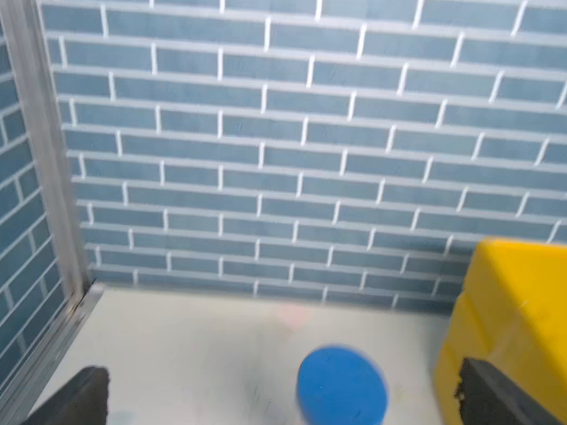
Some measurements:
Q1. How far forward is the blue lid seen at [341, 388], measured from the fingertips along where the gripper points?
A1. 0.11 m

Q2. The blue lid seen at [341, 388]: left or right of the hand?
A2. right

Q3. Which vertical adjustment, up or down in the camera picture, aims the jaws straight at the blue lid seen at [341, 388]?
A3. down

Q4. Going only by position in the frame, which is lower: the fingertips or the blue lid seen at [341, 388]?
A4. the blue lid seen at [341, 388]

